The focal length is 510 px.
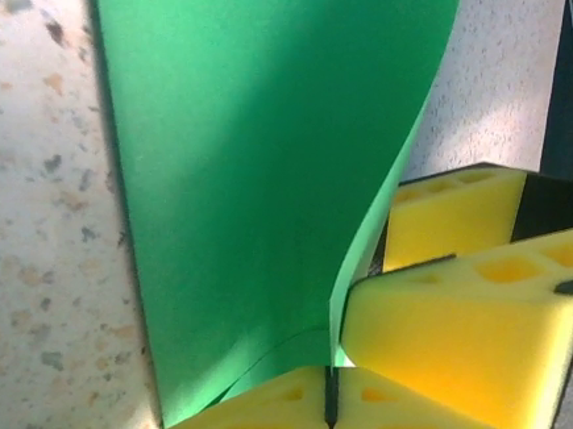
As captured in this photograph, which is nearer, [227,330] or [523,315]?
[523,315]

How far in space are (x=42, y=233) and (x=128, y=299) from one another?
2.0 cm

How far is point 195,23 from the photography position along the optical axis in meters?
0.079

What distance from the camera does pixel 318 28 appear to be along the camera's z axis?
0.097m

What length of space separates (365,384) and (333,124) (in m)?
0.051

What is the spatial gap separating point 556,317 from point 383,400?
0.028m

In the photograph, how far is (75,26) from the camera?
68 millimetres

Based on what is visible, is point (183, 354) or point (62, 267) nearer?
point (62, 267)

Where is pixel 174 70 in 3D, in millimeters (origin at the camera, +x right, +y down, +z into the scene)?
(-17, -22, 78)

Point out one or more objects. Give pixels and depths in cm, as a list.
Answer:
- paper (260, 90): 9.1 cm

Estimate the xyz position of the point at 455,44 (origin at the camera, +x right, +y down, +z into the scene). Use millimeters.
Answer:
(68, -68, 200)

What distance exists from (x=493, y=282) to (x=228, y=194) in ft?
0.157

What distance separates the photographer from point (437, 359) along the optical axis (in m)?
0.084

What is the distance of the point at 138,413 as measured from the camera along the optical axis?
0.091 meters

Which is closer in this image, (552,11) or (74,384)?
(74,384)

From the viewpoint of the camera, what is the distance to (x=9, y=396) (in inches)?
2.78

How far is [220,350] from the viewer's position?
102 mm

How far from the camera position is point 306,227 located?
11.1 cm
